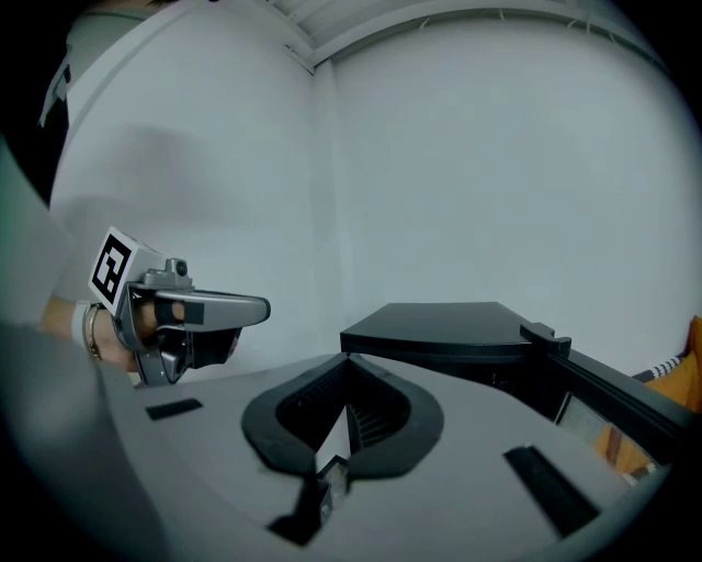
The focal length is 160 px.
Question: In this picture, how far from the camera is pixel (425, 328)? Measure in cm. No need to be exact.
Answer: 31

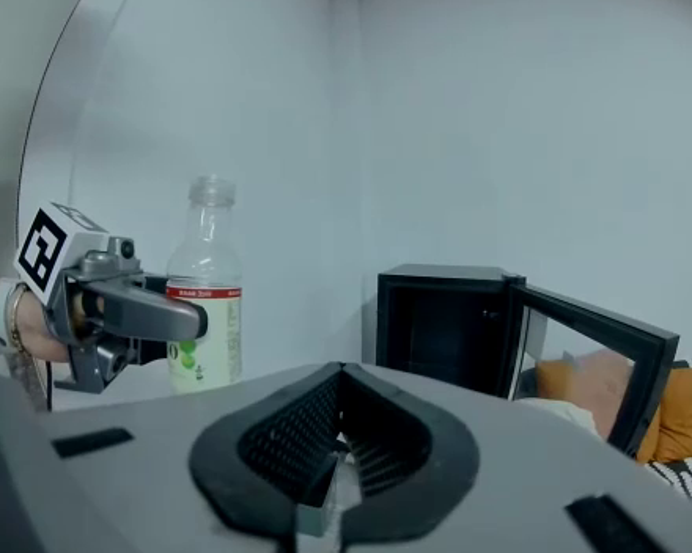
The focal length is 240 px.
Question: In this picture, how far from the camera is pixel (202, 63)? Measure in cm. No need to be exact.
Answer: 44

